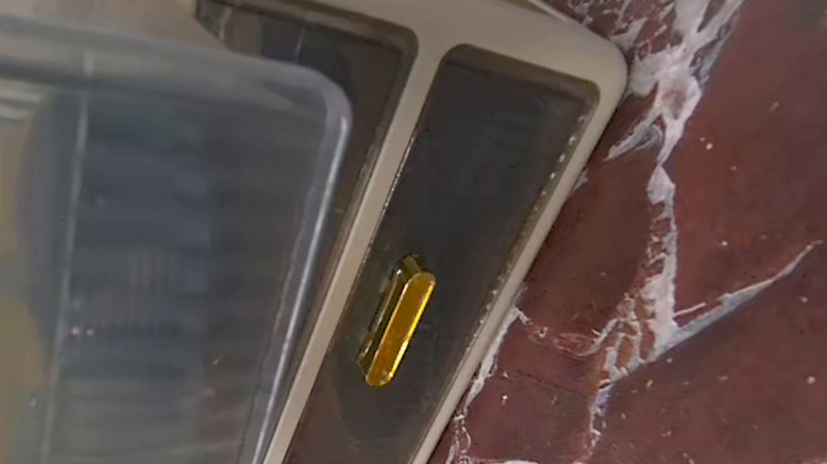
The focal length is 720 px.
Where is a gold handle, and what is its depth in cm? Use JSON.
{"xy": [410, 285], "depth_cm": 25.6}
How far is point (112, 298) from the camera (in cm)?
9.7
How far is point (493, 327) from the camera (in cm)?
29.3
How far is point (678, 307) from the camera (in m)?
0.228
